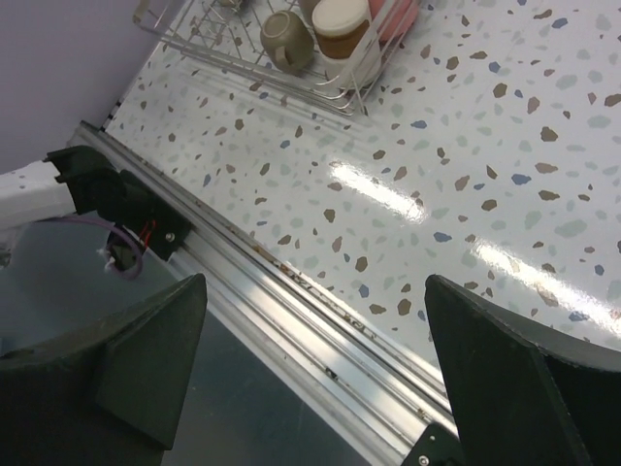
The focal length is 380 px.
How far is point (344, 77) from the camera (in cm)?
41.0
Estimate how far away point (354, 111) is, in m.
0.511
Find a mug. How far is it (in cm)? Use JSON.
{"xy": [287, 43], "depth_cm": 49.0}
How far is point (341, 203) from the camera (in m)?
0.486
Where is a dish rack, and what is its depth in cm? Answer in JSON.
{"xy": [216, 33], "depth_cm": 66.0}
